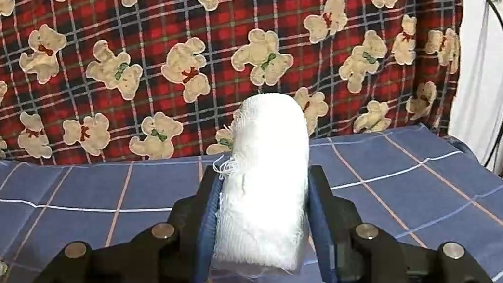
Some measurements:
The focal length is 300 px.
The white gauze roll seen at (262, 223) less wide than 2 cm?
Nope
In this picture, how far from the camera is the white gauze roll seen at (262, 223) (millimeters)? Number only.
94
